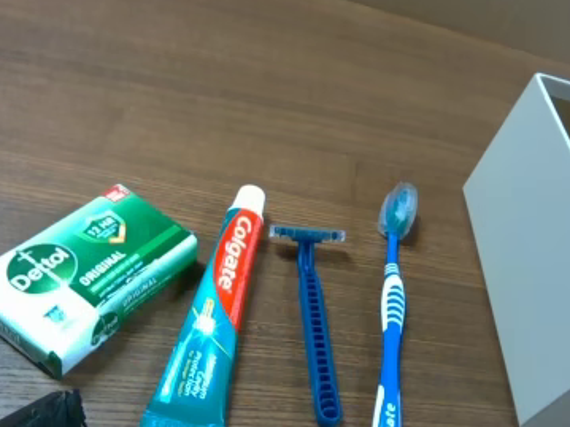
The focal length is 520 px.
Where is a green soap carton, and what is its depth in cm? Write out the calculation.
Pixel: (53, 296)
Endpoints: (1, 336), (154, 210)
Span in pixels = √((154 - 1)² + (336 - 210)²) = 198 px
Real span ≈ 8.5 cm
Depth = focal length · real span / span in pixels = 520 · 8.5 / 198 = 22.3 cm
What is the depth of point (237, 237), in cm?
27.0
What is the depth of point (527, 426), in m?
0.263
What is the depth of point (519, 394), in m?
0.269
